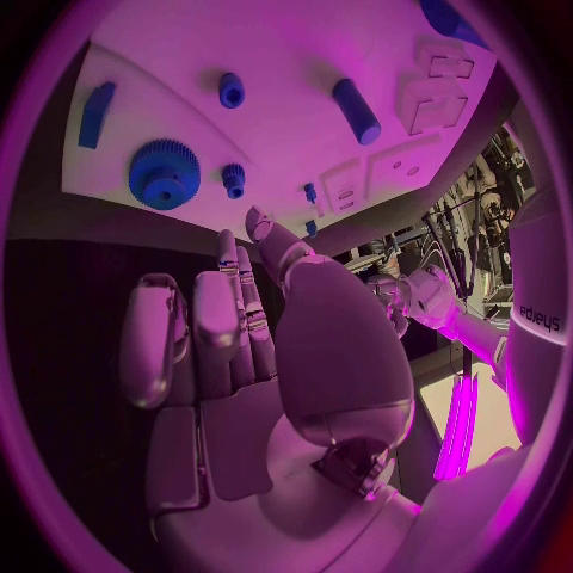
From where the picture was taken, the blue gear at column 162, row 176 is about 8.9cm away.
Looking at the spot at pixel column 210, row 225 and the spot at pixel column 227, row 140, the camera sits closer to the spot at pixel column 227, row 140.
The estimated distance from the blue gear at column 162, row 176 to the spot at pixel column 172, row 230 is 12.1cm.
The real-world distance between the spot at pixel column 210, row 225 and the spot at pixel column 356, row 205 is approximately 24.9cm.
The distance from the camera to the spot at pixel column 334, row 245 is 53.5cm.
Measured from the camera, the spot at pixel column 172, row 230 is 19.1cm away.
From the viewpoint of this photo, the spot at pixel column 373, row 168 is 16.8cm away.
